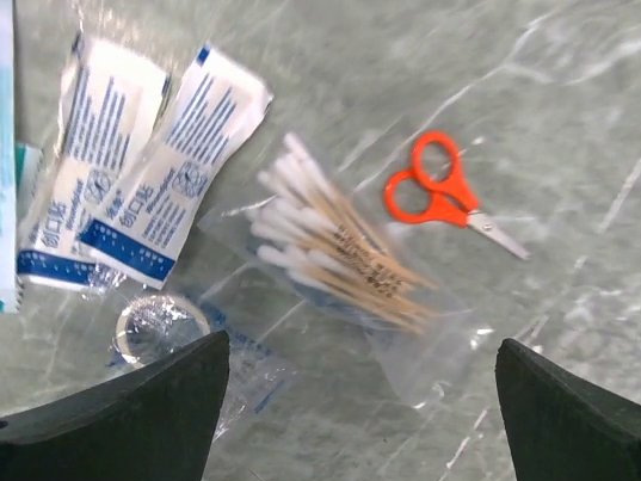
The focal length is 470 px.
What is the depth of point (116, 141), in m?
0.16
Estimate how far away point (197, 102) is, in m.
0.16
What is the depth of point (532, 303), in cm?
26.5
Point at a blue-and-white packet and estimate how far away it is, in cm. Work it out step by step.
Position in the image: (136, 233)
Edges: (115, 269), (244, 68)
Size in pixels = sqrt((244 - 115)^2 + (269 - 68)^2) = 239 px
Actual size: about 8.4 cm
Distance = focal length * actual size / size in pixels = 470 * 8.4 / 239 = 16.5 cm
